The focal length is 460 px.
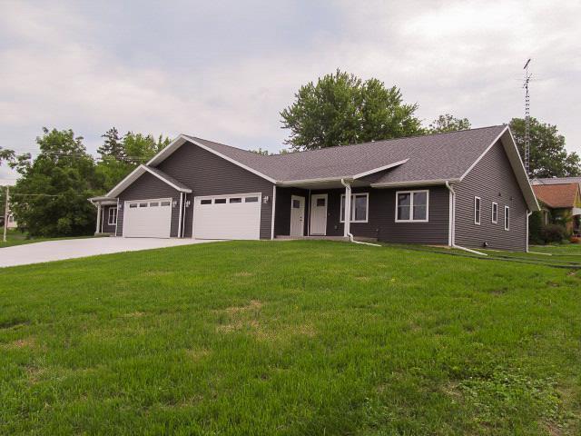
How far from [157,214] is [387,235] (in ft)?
40.0

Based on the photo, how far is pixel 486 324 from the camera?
17.3ft

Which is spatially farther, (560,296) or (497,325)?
(560,296)

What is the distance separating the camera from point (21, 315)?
5984mm

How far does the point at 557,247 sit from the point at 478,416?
27384 mm

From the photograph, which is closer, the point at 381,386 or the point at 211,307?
the point at 381,386

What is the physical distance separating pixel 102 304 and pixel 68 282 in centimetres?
251

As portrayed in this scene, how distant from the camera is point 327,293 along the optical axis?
22.6 feet

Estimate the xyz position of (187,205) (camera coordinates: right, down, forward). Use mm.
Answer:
(-5097, -606, 22688)

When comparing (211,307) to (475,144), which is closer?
(211,307)

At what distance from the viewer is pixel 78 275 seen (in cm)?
947

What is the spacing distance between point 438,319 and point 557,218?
3517cm

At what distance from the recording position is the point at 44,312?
6.15 m

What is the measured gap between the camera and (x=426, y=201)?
17.3 meters

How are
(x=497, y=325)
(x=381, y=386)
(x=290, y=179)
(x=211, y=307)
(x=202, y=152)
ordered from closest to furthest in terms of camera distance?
(x=381, y=386), (x=497, y=325), (x=211, y=307), (x=290, y=179), (x=202, y=152)

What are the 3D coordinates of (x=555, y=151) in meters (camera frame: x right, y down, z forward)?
(31.83, -8.02, 55.16)

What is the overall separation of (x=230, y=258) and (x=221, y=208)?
10.1m

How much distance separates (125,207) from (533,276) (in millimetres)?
22231

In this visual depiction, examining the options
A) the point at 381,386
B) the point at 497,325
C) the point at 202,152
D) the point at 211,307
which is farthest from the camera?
the point at 202,152

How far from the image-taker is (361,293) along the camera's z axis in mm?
6891

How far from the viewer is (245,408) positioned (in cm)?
319

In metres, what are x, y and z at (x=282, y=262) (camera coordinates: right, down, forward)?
(-0.18, 1.00, 10.41)

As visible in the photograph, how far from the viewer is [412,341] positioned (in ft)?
15.0
